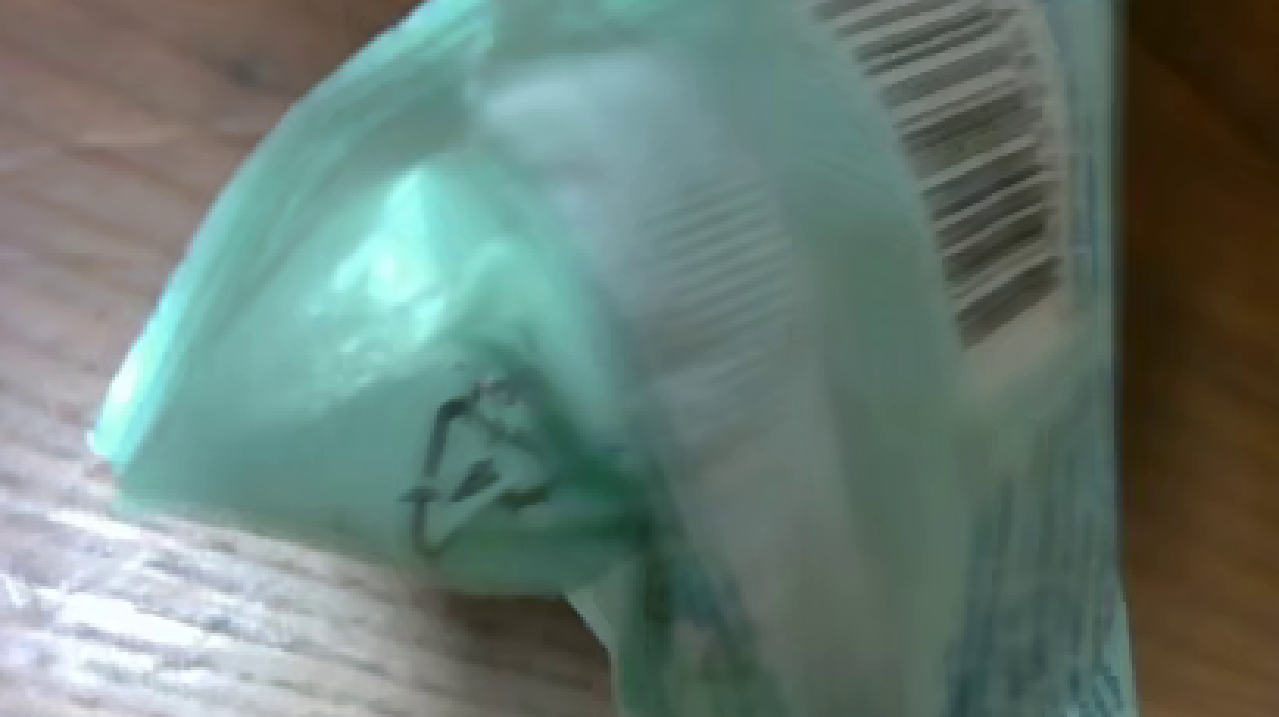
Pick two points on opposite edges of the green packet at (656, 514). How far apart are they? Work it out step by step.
Actual span ≈ 8.6 cm
Opposite edges: (260, 531), (1118, 496)
Span in the image = √((1118 − 260)² + (531 − 496)²) = 859 px
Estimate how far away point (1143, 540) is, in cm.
11.5
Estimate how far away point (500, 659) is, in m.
0.10
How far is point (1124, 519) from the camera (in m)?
0.11
